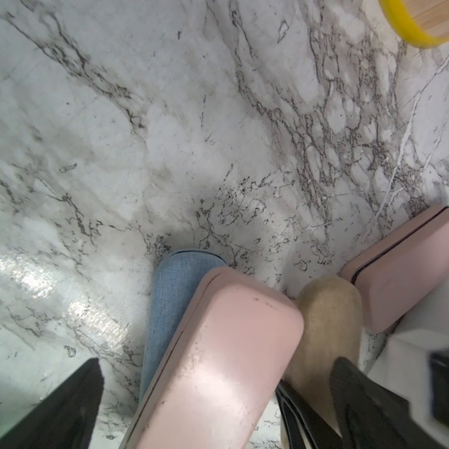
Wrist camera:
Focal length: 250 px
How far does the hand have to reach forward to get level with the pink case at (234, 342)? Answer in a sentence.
The pink case at (234, 342) is 3.3 cm ahead.
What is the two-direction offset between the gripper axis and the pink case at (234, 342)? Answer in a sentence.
Move the gripper 1.3 cm right and 2.5 cm down.
